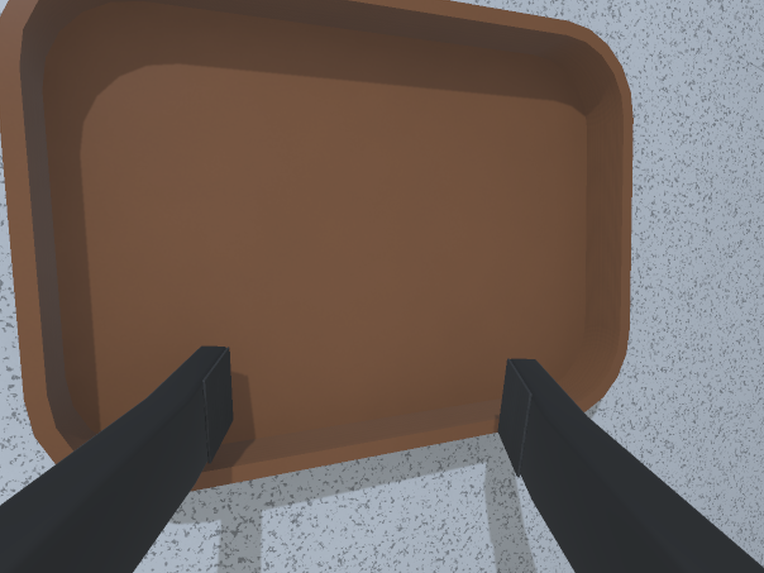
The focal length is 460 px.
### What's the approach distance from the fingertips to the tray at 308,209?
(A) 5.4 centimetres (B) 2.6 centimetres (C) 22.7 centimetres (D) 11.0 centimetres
(B)

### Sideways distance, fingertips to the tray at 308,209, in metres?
0.018 metres left

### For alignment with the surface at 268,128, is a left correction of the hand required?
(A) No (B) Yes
(B)

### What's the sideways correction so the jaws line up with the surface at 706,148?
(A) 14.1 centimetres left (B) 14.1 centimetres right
(B)

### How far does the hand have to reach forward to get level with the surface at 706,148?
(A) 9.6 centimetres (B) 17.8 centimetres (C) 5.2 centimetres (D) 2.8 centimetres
(A)

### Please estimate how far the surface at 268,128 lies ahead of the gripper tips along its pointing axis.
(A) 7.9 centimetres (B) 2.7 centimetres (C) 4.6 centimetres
(B)

